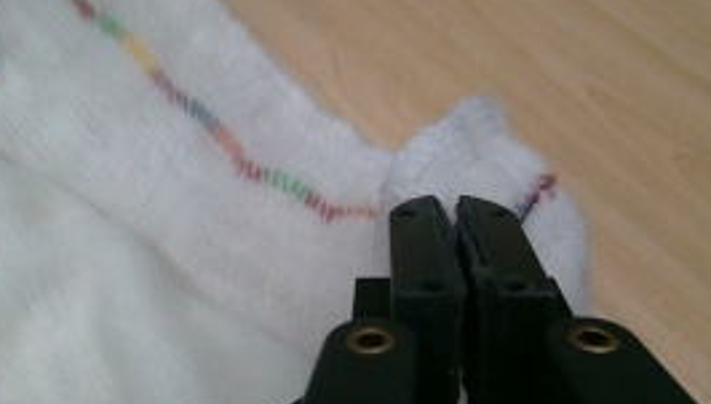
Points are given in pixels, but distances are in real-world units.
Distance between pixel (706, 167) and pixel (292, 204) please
143 mm

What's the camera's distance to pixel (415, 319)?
77 mm

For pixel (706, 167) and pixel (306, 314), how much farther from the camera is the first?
45 mm

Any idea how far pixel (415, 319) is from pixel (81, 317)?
86 mm

